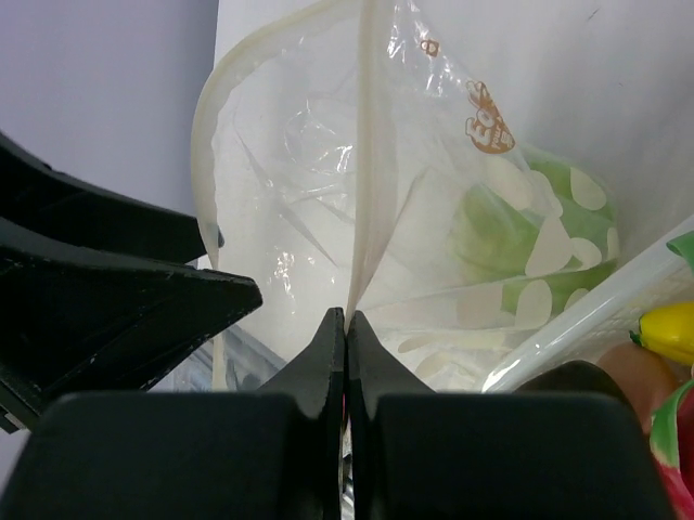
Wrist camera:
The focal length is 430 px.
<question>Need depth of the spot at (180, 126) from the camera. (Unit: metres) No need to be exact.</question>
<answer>The camera is 0.62 metres from the spot at (180, 126).</answer>
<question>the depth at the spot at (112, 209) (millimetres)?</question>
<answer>190 millimetres.</answer>
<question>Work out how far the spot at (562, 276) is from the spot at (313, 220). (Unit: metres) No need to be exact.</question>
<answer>0.26 metres</answer>
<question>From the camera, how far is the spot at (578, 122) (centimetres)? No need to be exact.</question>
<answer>The depth is 29 centimetres.</answer>
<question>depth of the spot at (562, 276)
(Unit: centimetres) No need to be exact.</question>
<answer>28 centimetres, roughly.</answer>
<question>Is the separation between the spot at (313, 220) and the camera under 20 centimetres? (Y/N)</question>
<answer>N.</answer>
